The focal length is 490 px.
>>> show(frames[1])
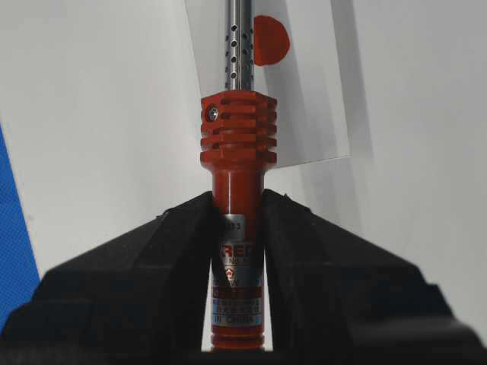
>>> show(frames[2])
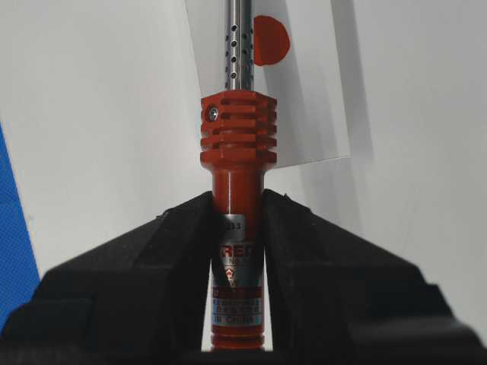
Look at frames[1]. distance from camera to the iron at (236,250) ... 146 millimetres
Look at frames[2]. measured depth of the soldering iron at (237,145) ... 149 millimetres
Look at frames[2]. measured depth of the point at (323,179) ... 211 millimetres
